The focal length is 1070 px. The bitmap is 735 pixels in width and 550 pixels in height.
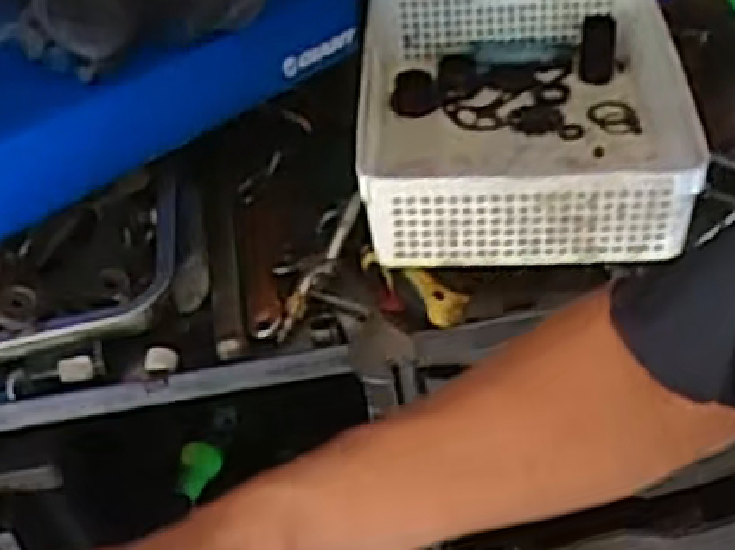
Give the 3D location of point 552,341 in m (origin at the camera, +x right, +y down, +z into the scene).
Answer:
(0.079, 0.029, 0.451)

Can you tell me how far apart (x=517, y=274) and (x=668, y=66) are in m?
0.222

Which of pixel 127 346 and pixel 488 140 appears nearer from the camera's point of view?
pixel 127 346

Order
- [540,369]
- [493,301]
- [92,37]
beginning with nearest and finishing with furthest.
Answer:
[540,369], [92,37], [493,301]

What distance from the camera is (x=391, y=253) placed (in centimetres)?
78.4

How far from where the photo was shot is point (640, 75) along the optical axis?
952mm

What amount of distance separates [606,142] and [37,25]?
0.454 metres

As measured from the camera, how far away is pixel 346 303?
80.5cm

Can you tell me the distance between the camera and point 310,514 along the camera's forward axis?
41.2cm

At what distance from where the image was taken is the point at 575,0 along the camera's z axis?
0.987 m

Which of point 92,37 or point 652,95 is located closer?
point 92,37

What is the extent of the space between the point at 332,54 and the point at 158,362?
0.295 m

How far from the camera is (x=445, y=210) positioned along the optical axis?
2.471 feet

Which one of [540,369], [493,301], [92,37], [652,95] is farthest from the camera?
[652,95]

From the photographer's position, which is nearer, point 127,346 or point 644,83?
point 127,346

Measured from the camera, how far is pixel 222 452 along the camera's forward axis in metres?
1.413

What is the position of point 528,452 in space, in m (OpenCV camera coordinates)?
(0.068, 0.075, 0.445)

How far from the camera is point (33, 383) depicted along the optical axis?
2.652 ft

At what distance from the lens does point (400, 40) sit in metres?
1.015

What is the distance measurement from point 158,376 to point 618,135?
16.97 inches

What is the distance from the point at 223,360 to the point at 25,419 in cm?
15.3

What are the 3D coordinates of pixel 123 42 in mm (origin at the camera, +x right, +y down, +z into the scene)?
(-168, -159, 764)

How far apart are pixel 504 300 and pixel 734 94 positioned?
364mm
